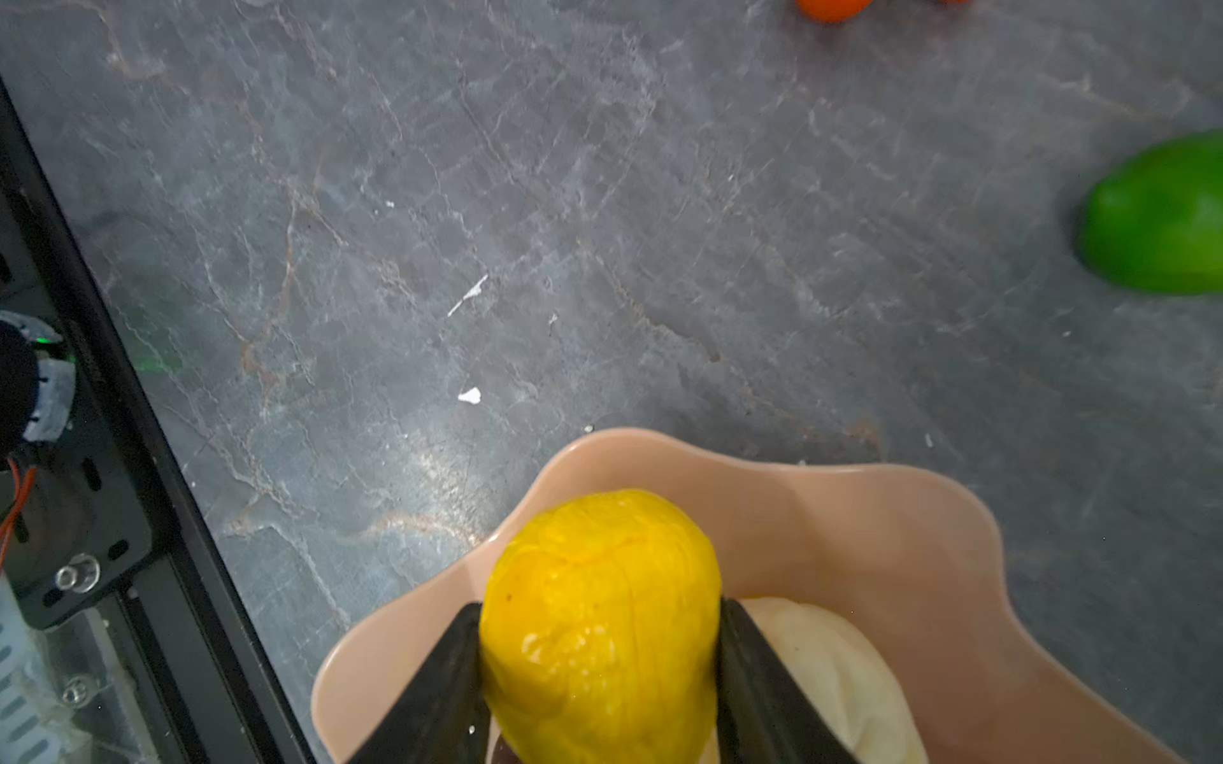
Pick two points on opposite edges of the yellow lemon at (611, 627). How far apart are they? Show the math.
True size ~ 4.4 cm
Opposite edges: (479, 627), (718, 627)
Size in pixels = 718 - 479 = 239 px
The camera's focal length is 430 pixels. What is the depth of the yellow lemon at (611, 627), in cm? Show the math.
Distance from the camera = focal length * true size / size in pixels = 430 * 4.4 / 239 = 7.9 cm
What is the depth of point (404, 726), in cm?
6.1
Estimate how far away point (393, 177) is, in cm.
21.0
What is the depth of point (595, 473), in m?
0.128
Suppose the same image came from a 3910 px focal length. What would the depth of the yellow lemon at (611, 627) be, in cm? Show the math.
Distance from the camera = focal length * true size / size in pixels = 3910 * 4.4 / 239 = 72.0 cm
